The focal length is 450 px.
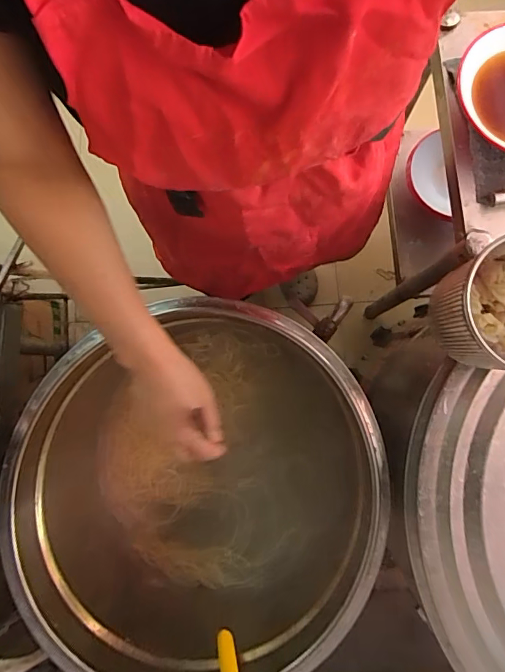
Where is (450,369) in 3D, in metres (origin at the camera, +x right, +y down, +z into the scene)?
(0.220, 0.035, 0.490)

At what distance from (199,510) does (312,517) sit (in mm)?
195

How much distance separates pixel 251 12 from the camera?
20.1 centimetres

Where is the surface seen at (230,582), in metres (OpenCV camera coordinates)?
(-0.030, 0.369, 0.753)

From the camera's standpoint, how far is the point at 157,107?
253 mm

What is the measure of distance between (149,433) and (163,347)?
0.355 meters

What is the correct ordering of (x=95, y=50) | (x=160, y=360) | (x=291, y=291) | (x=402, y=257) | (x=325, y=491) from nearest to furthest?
(x=95, y=50) → (x=160, y=360) → (x=325, y=491) → (x=402, y=257) → (x=291, y=291)

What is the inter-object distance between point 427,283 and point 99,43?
66.4cm

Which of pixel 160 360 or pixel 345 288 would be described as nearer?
pixel 160 360

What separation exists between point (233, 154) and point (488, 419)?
380 mm

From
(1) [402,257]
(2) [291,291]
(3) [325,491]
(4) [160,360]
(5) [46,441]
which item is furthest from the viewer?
(2) [291,291]

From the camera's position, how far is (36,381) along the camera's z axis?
1185 millimetres

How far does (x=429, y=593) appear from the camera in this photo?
19.40 inches

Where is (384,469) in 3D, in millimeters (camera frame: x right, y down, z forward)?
(156, 152, 542)

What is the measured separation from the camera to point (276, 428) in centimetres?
76.5

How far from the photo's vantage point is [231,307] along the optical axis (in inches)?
22.42

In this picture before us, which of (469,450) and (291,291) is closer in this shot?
(469,450)

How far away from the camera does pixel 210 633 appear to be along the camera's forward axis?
719 millimetres

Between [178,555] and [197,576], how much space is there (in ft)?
0.135

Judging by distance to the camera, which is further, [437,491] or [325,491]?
[325,491]

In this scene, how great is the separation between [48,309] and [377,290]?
0.950 m

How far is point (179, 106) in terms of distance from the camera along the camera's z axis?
0.831 ft

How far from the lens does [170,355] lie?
465 millimetres
